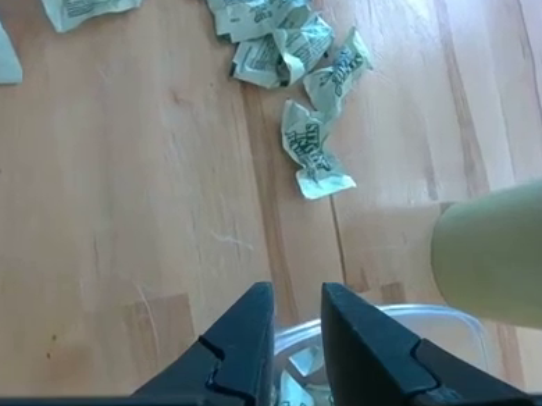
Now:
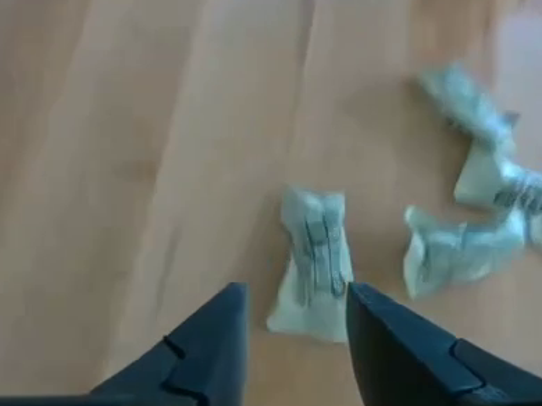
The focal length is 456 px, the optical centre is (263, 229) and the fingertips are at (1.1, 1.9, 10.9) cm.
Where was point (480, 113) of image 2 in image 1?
out of view
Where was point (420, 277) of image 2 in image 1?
[64, 13]
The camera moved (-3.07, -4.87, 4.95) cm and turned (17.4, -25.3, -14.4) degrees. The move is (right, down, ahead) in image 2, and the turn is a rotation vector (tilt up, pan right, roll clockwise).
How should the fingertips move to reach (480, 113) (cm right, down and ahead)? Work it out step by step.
Same point in image 1: out of view, so can't triangulate
Estimated depth ≈ 18.1 cm
Right of the camera = (x − centre x) × depth ÷ focal length = (480 − 263) × 18.1 ÷ 456 = 8.6 cm
Down from the camera = (y − centre y) × depth ÷ focal length = (113 − 229) × 18.1 ÷ 456 = -4.6 cm
Offset = (right, down, depth) − fingertips = (8.6, -4.6, 18.1) − (1.1, 1.9, 10.9) = (7.5, -6.5, 7.2) cm
Is that point where the fingertips would close? no
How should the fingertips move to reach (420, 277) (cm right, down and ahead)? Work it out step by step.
Same point in image 1: (64, 13)
Lens distortion: small
With the camera's turn undone = (64, 13) rotated by (-17.4, 25.3, 14.4) degrees = (318, 162)
Disparity in y = 162 − 277 = -115 px
Pixels from centre = 162 − 229 = -67 px
Depth = (focal length × move down − pixels from centre × move ahead) ÷ disparity = (456 × (-4.87) − (-67) × 4.95) ÷ (-115) = (-2220.72 − (-331.65)) ÷ (-115) = -1889.07 ÷ (-115) = 16.4 cm
Right of the camera = (x − centre x) × depth ÷ focal length = (420 − 263) × 16.4 ÷ 456 = 5.6 cm
Down from the camera = (y − centre y) × depth ÷ focal length = (277 − 229) × 16.4 ÷ 456 = 1.7 cm
Offset = (right, down, depth) − fingertips = (5.6, 1.7, 16.4) − (1.1, 1.9, 10.9) = (4.5, -0.2, 5.5) cm
Is that point where the fingertips would close? no
